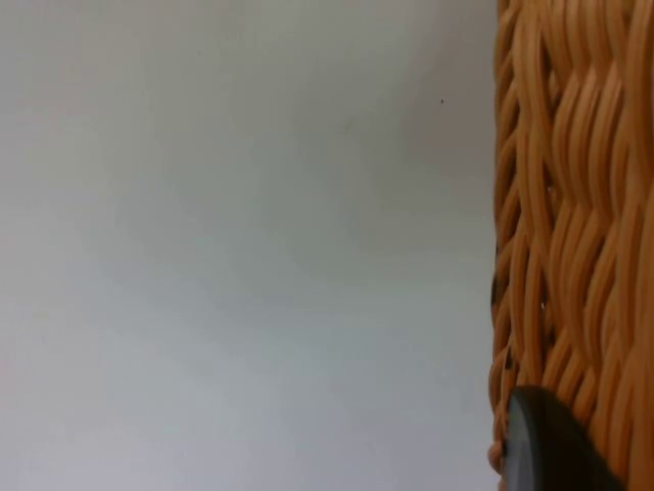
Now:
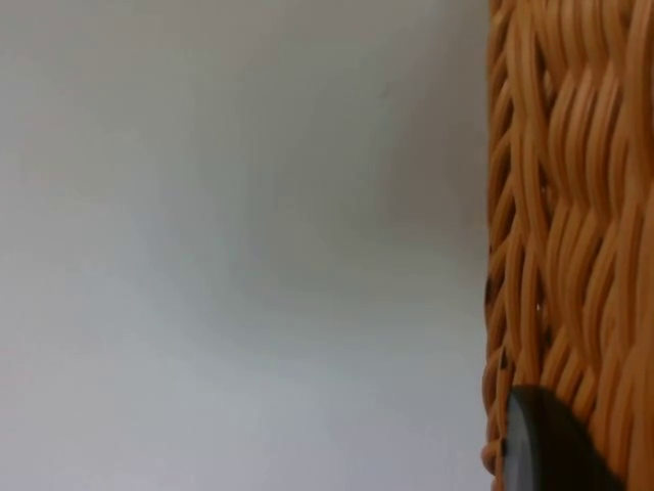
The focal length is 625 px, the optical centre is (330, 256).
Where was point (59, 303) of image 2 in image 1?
[65, 288]
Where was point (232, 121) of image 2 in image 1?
[223, 144]
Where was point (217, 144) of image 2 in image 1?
[208, 163]
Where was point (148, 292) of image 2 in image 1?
[141, 284]
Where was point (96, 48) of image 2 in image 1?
[113, 76]
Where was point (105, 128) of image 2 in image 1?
[116, 142]
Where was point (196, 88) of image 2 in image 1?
[194, 115]
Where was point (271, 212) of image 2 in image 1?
[251, 223]
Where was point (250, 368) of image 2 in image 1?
[226, 359]
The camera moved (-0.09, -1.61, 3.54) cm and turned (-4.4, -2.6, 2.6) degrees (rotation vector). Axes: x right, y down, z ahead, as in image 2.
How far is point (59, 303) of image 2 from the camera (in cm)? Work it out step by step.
Same point in image 1: (65, 288)
Lens distortion: small
With the camera's turn undone = (65, 288) rotated by (4.4, 2.6, -2.6) degrees = (99, 251)
Disparity in y = 251 - 303 = -52 px
Pixels from centre = 251 - 256 = -5 px
Depth = (focal length * move down - pixels from centre * move ahead) / disparity = (625 * (-1.61) - (-5) * 3.54) / (-52) = (-1006.25 - (-17.7)) / (-52) = -988.55 / (-52) = 19.0 cm
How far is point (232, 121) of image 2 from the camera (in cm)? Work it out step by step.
Same point in image 1: (223, 144)
Lens distortion: small
With the camera's turn undone = (223, 144) rotated by (4.4, 2.6, -2.6) degrees = (244, 99)
Disparity in y = 99 - 121 = -22 px
Pixels from centre = 99 - 256 = -157 px
Depth = (focal length * move down - pixels from centre * move ahead) / disparity = (625 * (-1.61) - (-157) * 3.54) / (-22) = (-1006.25 - (-555.78)) / (-22) = -450.47 / (-22) = 20.5 cm
